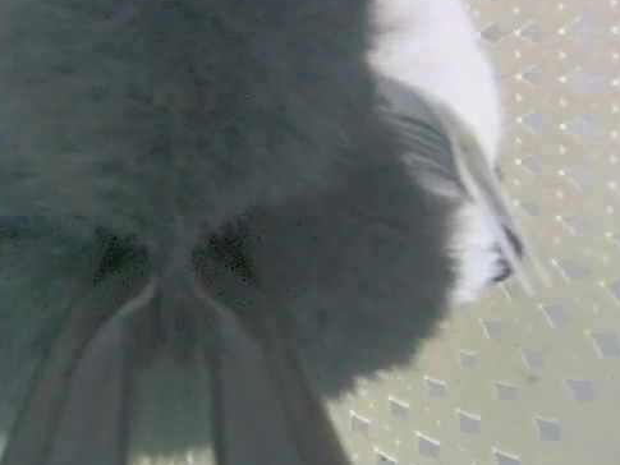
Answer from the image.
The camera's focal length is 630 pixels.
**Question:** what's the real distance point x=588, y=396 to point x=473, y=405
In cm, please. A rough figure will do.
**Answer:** 3cm

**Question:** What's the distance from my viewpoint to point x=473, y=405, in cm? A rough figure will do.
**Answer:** 19cm

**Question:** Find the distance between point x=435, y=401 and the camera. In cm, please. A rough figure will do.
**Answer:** 20cm

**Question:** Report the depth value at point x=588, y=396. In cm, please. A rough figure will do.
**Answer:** 17cm

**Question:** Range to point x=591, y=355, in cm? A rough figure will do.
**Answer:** 18cm

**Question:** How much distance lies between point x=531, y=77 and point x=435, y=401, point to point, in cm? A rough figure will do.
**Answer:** 10cm

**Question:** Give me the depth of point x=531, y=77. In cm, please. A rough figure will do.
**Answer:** 19cm

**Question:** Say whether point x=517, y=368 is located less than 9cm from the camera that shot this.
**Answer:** no

